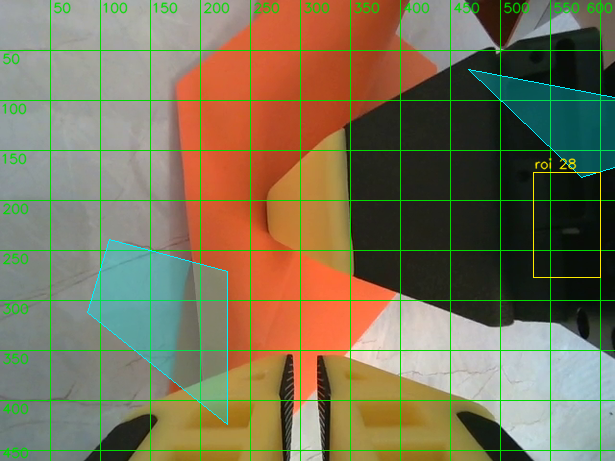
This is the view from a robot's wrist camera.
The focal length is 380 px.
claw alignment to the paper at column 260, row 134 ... 0.01 metres left, then 0.05 metres up
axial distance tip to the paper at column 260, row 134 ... 0.05 metres
